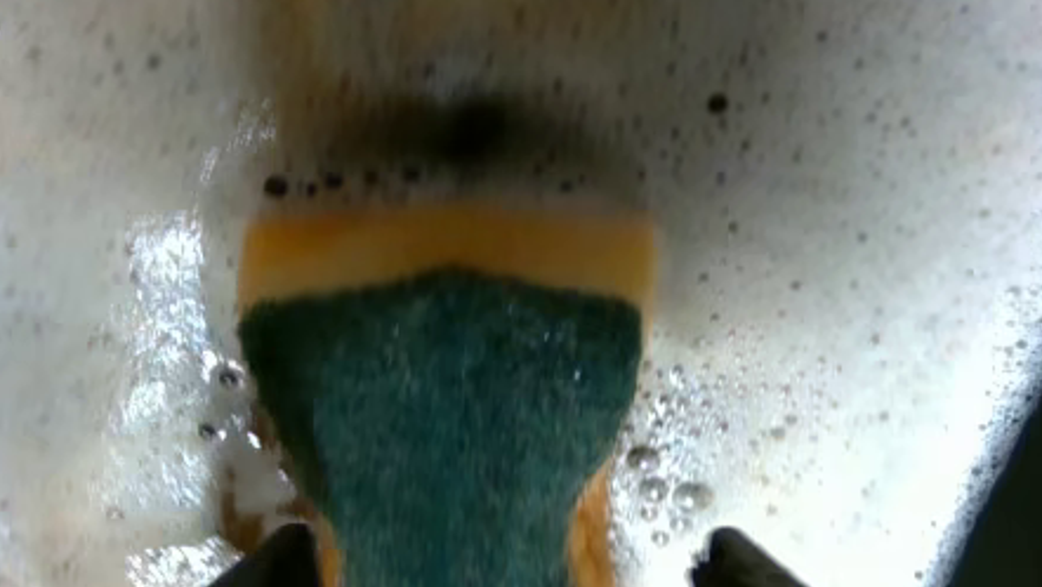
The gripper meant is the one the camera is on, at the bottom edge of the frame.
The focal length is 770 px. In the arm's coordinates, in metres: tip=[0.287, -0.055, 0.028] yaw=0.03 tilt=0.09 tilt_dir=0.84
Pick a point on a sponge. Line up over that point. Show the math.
Sponge: pixel (442, 321)
Spot straight below the gripper: (498, 566)
Error right in the picture ≈ -0.007 m
Error up in the picture ≈ 0.031 m
Picture right, in the arm's axes = (cos(yaw), sin(yaw)) = (cos(0.03), sin(0.03)) = (1.000, 0.030)
Picture up, in the arm's axes = (-sin(yaw), cos(yaw)) = (-0.030, 1.000)
Move = error right × picture right + error up × picture up = -0.007 × (1.000, 0.030) + 0.031 × (-0.030, 1.000) = (-0.008, 0.031) m
Target = tip + move = (0.287, -0.055) + (-0.008, 0.031) = (0.279, -0.024) m
Distance to move = √((-0.008)² + 0.031²) = 0.032 m
Lined up before the move (within 0.02 m)? 0.032 ≥ 0.02, so no
